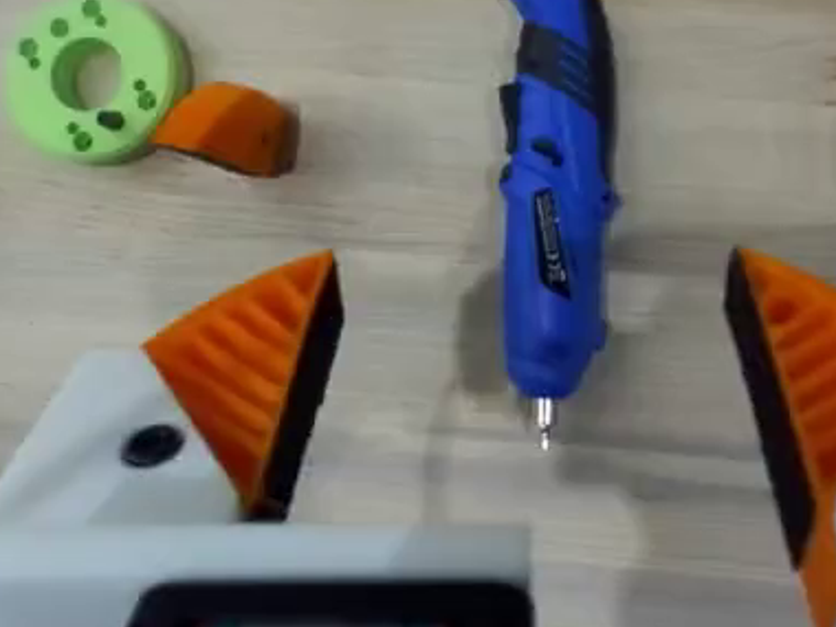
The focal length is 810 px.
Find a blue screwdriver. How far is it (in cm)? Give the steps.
Pixel: (559, 95)
Edge pixels: (507, 211), (615, 209)
Apparent size = √((615 − 507)² + (211 − 209)²) = 108 px
Actual size ≈ 5.2 cm
Distance from the camera = focal length × actual size ÷ apparent size = 810 × 5.2 ÷ 108 = 39.0 cm
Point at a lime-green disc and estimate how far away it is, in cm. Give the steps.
Pixel: (80, 27)
Edge pixels: (39, 147), (143, 8)
Apparent size = √((143 − 39)² + (147 − 8)²) = 174 px
Actual size ≈ 8.8 cm
Distance from the camera = focal length × actual size ÷ apparent size = 810 × 8.8 ÷ 174 = 41.0 cm
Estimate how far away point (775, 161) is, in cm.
40.9
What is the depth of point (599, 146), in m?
0.381
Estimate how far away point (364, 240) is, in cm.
41.6
